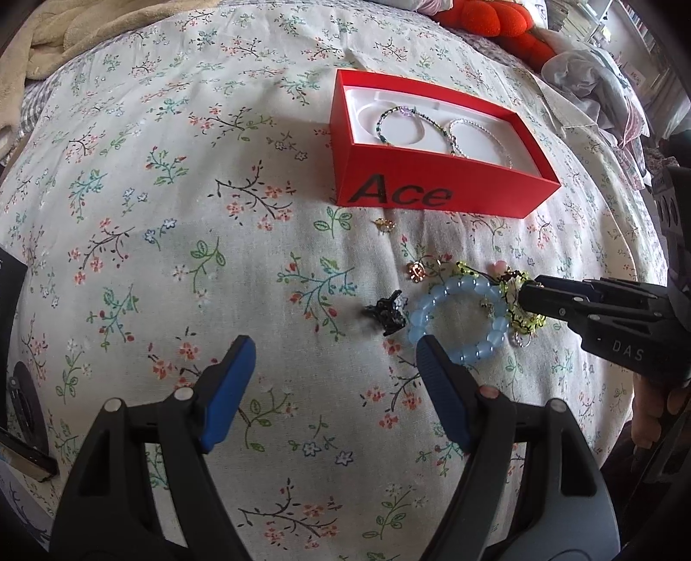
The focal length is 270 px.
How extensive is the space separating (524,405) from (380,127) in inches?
7.06

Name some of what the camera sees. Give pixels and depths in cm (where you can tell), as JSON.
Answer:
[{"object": "red box", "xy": [432, 190], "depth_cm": 16.3}, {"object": "pale blue bead bracelet", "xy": [458, 318]}, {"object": "small gold flower charm", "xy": [382, 224], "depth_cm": 17.8}]

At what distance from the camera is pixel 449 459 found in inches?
4.77

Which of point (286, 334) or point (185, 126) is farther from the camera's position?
point (185, 126)

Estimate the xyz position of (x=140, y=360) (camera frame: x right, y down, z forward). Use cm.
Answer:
(-10.9, 5.0, 11.5)

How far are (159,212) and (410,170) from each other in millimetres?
162

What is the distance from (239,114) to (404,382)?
24.3 centimetres

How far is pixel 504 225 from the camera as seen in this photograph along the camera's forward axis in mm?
190

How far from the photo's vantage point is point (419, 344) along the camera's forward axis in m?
0.111

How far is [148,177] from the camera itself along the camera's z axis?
157mm

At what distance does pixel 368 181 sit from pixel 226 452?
17.3 cm

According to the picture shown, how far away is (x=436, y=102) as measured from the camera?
0.176 meters

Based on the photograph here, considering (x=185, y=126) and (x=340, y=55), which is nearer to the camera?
(x=185, y=126)

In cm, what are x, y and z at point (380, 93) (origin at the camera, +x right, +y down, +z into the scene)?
(3.6, -13.8, 17.0)

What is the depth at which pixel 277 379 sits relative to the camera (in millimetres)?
131

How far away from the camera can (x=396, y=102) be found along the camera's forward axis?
173 mm

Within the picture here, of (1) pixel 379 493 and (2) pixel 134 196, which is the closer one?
(1) pixel 379 493

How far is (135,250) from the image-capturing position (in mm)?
134
